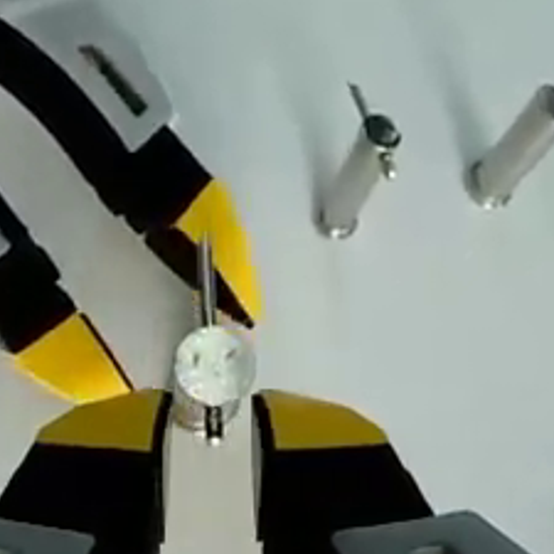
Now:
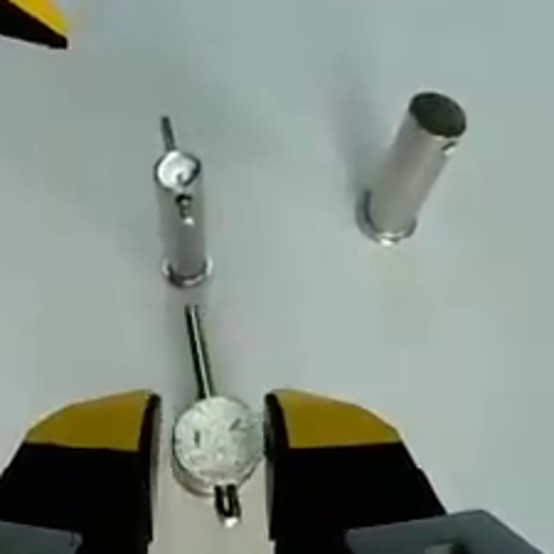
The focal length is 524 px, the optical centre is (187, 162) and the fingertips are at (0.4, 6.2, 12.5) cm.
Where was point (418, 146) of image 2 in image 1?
[537, 128]
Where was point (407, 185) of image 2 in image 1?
[522, 160]
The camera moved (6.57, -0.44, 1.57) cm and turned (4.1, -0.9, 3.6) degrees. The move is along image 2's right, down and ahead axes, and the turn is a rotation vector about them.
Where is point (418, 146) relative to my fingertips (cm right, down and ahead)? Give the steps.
Same point in image 1: (537, 128)
Lens distortion: too large to triangulate
Depth ≈ 15.3 cm
Right of the camera ≈ 7.2 cm
Down from the camera ≈ -0.5 cm
Offset = (right, down, depth) - fingertips = (7.2, -0.5, 15.3) - (0.4, 6.2, 12.5) = (6.8, -6.7, 2.8) cm
Would the fingertips close on that exact spot? no
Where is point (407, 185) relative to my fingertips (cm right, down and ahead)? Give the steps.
Same point in image 1: (522, 160)
Lens distortion: too large to triangulate
Depth ≈ 16.7 cm
Right of the camera ≈ 7.5 cm
Down from the camera ≈ 0.8 cm
Offset = (right, down, depth) - fingertips = (7.5, 0.8, 16.7) - (0.4, 6.2, 12.5) = (7.1, -5.4, 4.2) cm
Would the fingertips close on that exact spot? no
